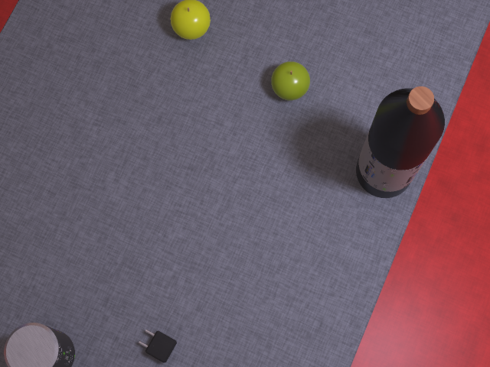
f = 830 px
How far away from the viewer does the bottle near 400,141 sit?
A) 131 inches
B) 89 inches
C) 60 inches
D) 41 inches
D
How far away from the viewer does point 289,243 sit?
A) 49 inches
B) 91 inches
A
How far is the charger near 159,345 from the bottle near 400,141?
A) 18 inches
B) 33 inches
A
